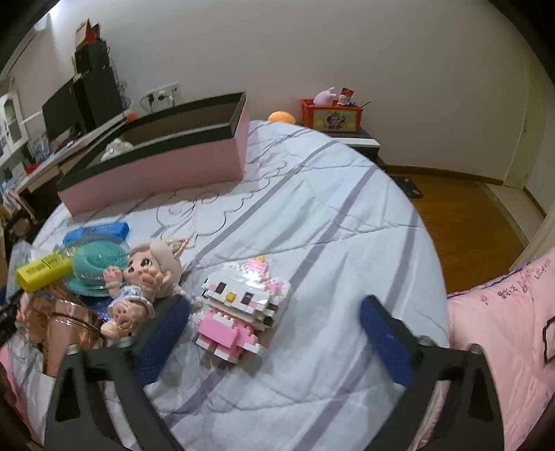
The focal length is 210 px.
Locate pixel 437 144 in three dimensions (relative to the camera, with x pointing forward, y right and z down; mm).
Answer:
(1273, 1386, -794)

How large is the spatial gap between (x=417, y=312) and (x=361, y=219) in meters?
0.084

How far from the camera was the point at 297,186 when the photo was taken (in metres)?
0.193

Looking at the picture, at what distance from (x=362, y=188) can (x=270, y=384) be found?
0.177 metres

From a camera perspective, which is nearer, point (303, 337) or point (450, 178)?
point (303, 337)

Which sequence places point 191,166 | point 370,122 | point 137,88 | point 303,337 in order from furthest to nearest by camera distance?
1. point 370,122
2. point 137,88
3. point 191,166
4. point 303,337

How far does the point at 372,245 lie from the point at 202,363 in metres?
0.133

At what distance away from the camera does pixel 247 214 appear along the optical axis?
0.174 meters

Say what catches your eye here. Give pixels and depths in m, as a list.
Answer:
- block cat (239, 305): 0.096 m
- doll (146, 278): 0.098 m

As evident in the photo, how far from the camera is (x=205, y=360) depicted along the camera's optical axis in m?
0.099

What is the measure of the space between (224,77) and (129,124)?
95.7cm

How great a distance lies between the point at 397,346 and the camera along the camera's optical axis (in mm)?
67

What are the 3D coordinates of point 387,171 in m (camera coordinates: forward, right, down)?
(1.482, 0.922, -0.536)

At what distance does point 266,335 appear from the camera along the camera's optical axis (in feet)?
0.347

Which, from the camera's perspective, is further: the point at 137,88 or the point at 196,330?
the point at 137,88

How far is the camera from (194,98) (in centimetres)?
104.9

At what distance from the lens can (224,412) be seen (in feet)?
0.256

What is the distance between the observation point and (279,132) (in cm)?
29.6
